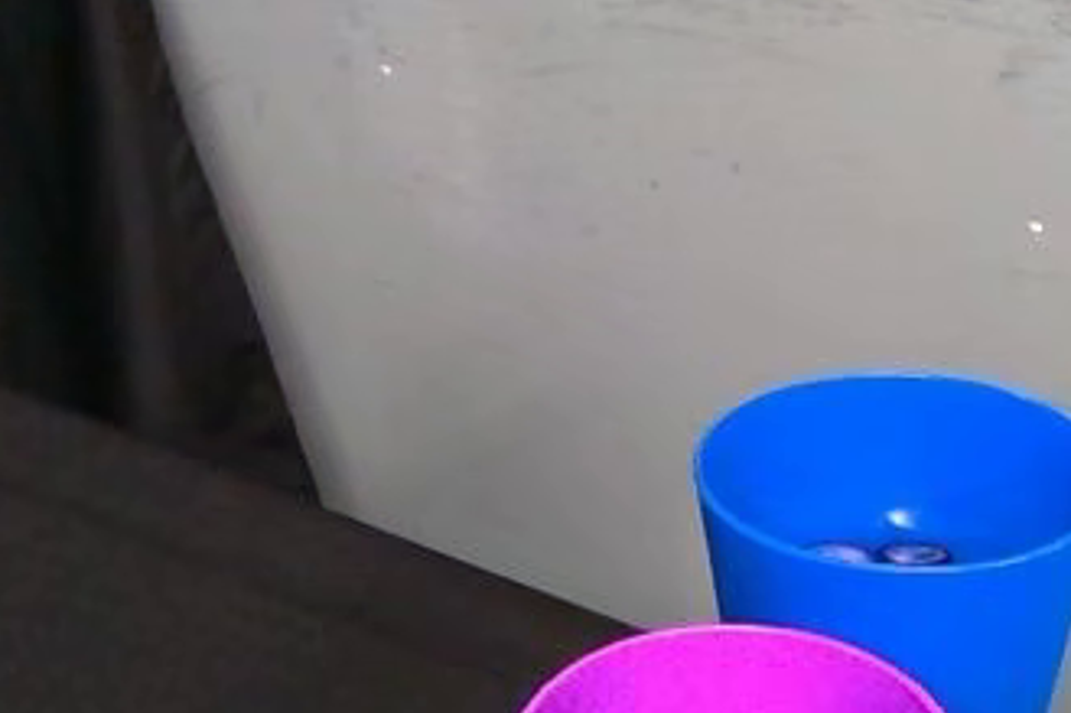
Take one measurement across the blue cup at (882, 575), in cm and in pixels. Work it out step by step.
Real size ≈ 6.0 cm
Endpoints: (705, 524), (1068, 630)
Size in pixels = √((1068 - 705)² + (630 - 524)²) = 378 px
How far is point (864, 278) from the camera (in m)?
0.65
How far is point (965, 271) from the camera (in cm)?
60.9
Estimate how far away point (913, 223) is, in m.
0.61
